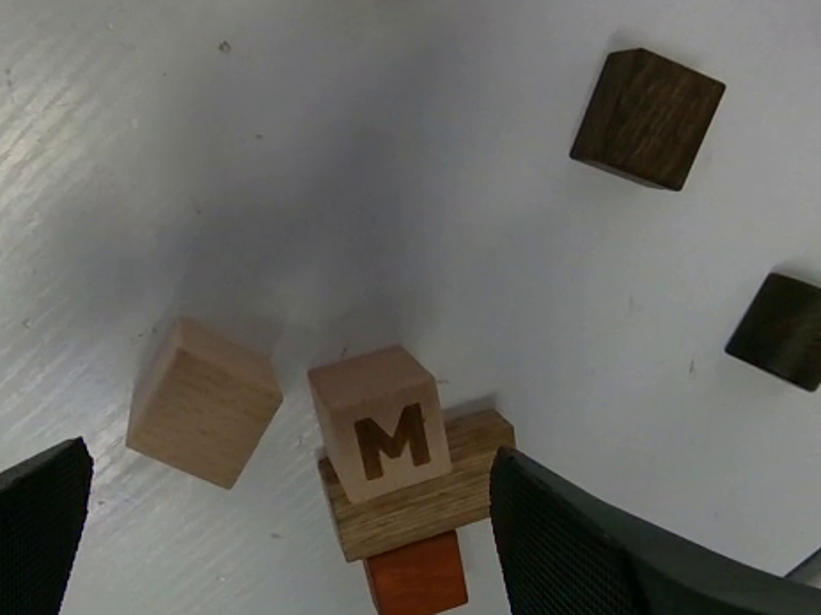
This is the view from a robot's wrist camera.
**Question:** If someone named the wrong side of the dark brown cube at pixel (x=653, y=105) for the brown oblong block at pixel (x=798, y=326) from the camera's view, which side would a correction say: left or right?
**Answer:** Right.

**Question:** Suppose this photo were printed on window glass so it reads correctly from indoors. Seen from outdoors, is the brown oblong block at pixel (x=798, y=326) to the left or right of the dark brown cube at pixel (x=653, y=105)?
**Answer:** Left.

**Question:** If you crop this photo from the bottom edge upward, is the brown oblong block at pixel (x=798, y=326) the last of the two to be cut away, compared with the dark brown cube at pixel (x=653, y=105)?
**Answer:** No.

